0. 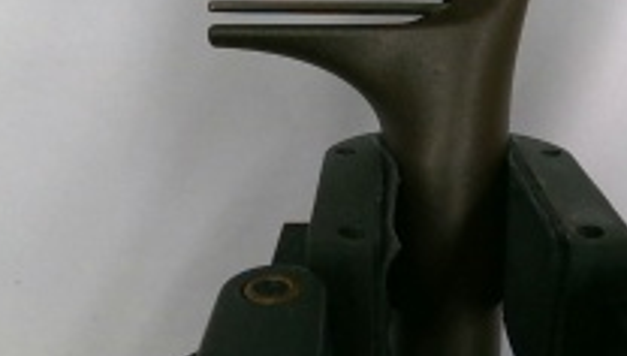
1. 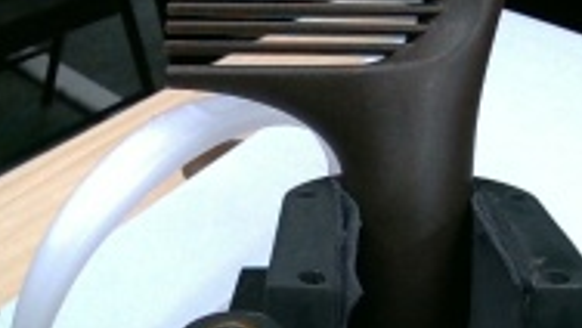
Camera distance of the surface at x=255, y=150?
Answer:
359 millimetres
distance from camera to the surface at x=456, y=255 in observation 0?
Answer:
92 millimetres
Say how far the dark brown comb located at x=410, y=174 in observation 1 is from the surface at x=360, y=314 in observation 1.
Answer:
22 millimetres
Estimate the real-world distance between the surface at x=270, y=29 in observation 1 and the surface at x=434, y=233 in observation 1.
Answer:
38 millimetres
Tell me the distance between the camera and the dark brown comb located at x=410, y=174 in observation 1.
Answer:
96 millimetres
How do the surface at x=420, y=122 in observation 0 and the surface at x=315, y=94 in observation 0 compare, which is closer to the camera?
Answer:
the surface at x=420, y=122 in observation 0
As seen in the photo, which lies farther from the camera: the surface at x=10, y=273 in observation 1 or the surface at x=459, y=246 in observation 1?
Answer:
the surface at x=10, y=273 in observation 1
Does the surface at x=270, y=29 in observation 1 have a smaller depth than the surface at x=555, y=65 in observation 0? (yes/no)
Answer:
yes
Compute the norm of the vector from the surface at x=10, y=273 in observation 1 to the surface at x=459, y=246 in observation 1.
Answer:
265 millimetres
